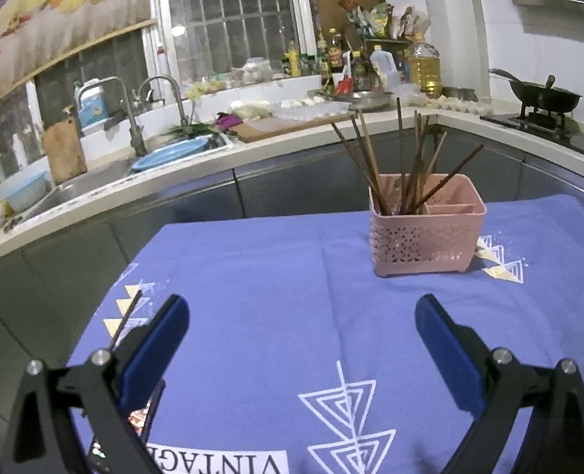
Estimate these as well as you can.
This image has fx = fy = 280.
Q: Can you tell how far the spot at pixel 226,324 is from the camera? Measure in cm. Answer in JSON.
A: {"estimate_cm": 35.8}
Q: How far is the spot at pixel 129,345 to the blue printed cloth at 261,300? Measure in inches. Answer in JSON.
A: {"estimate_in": 12.5}
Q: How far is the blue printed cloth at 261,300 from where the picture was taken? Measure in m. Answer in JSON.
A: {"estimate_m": 0.389}
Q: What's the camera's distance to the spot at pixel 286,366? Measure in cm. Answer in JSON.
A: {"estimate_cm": 29.5}
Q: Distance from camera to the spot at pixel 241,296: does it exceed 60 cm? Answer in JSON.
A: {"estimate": false}
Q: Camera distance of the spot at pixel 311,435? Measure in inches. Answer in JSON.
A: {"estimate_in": 8.8}
